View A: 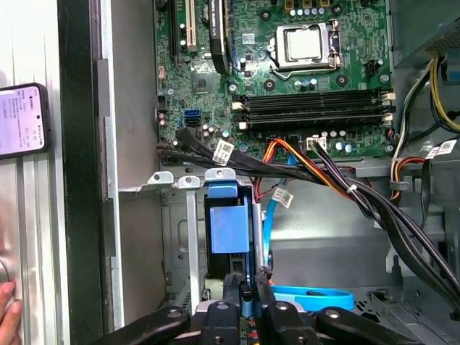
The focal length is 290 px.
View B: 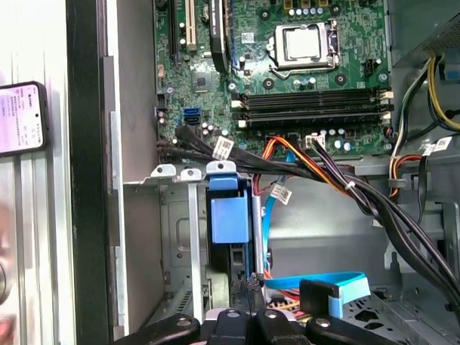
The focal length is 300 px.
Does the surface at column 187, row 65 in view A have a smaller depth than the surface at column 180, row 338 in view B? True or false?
False.
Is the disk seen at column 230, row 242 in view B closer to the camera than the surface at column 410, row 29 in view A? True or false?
True.
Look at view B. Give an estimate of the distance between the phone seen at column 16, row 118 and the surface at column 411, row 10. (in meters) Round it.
0.43
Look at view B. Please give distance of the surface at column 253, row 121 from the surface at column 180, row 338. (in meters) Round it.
0.22
